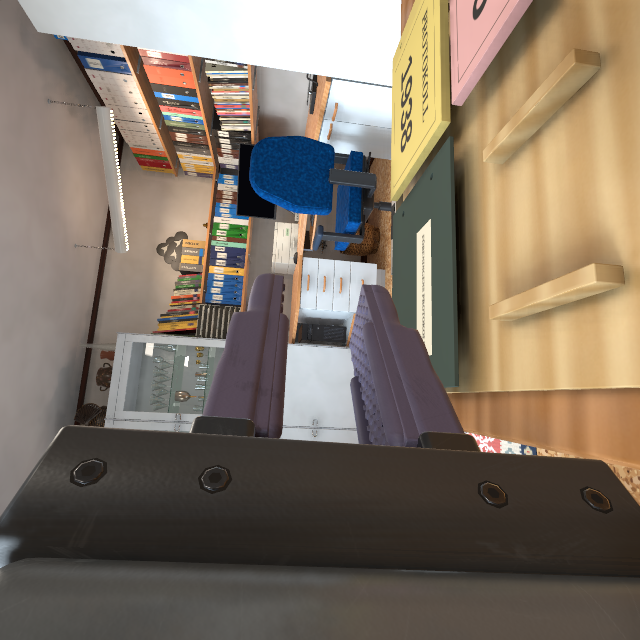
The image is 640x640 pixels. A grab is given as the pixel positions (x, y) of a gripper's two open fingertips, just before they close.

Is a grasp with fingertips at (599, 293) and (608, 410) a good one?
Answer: No

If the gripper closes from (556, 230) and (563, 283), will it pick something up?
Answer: No

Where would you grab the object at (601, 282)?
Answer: [[550, 270], [553, 326]]

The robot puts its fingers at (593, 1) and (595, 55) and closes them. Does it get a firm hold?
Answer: No

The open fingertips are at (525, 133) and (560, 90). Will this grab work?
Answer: No

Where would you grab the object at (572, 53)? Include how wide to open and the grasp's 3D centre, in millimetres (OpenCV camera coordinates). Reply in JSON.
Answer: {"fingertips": [[527, 165], [528, 91]], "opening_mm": 51, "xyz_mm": [138, -128, 263]}

